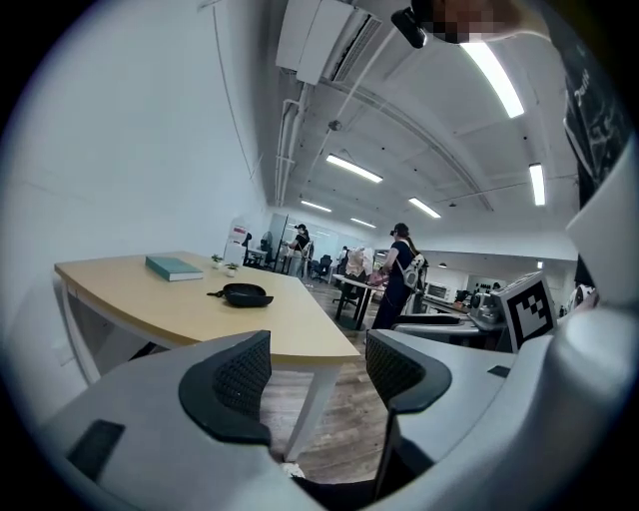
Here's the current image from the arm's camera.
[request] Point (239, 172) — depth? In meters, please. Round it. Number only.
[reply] 1.96
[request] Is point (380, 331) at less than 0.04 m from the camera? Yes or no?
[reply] No
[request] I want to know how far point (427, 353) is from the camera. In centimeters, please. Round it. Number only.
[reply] 5
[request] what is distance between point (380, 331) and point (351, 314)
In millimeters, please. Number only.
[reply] 3218
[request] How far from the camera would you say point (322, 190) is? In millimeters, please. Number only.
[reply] 5628
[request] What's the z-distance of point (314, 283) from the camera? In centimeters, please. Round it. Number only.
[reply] 513
